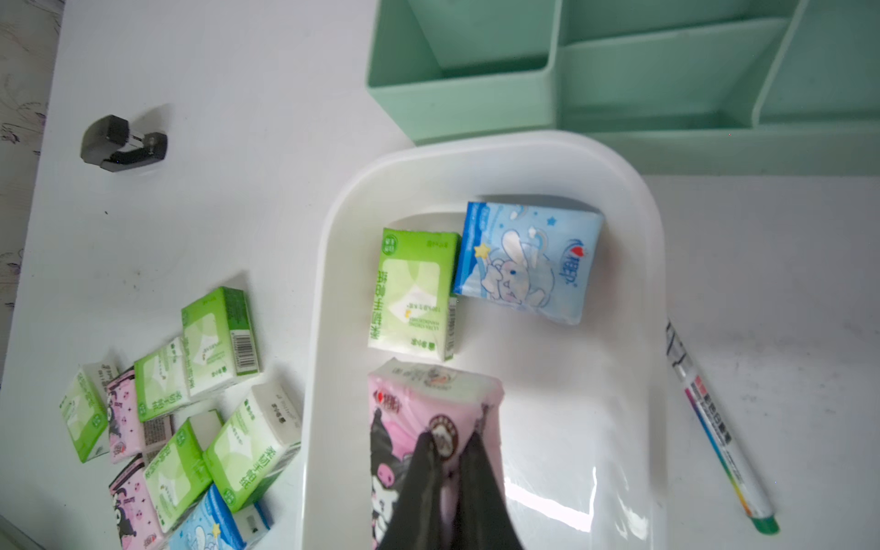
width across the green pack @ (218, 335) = 5.5 centimeters.
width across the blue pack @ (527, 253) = 6.8 centimeters.
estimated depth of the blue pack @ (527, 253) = 16.4 centimeters.
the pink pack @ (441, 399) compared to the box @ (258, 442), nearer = The pink pack.
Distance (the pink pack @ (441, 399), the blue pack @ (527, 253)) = 9.9 centimeters.
